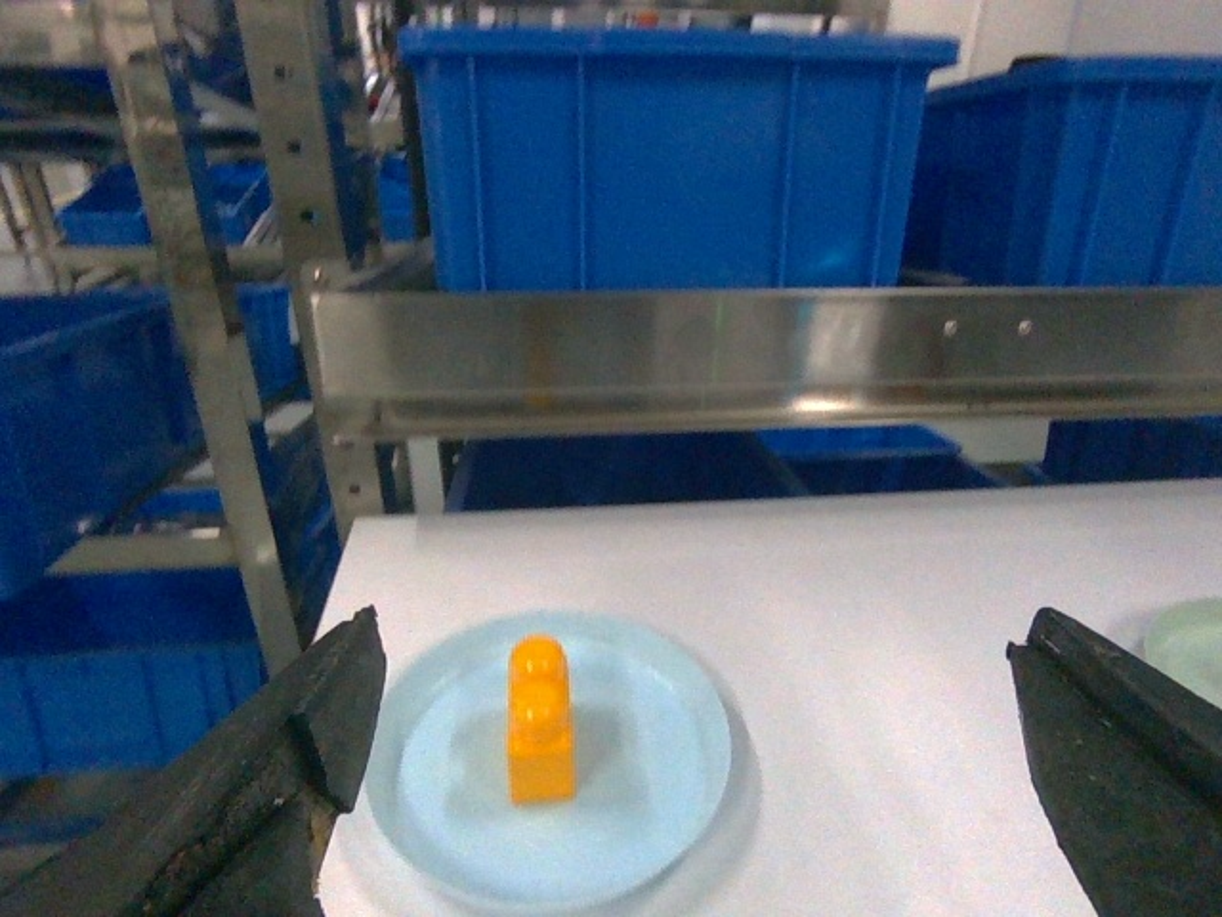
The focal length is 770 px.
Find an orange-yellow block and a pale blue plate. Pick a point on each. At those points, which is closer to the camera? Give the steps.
Orange-yellow block: pixel (541, 749), depth ≈ 35.6 cm
Pale blue plate: pixel (646, 705), depth ≈ 42.6 cm
Depths: 35.6 < 42.6
Answer: orange-yellow block
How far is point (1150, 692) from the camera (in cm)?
8.1
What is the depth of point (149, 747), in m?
0.953
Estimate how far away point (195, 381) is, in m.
0.625
